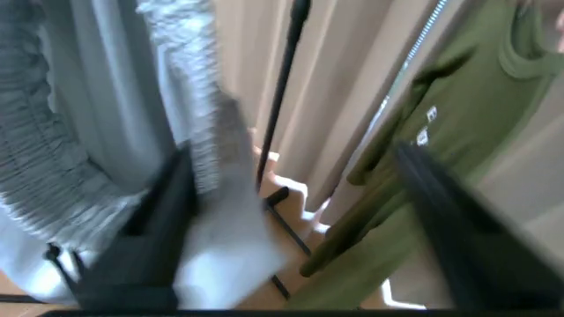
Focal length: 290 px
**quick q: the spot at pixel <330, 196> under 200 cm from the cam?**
Yes

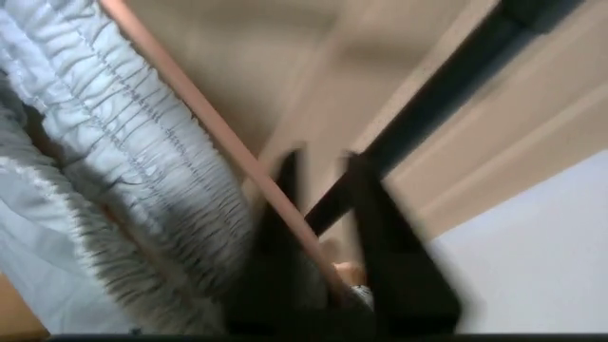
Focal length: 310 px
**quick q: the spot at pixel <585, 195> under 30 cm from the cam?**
No

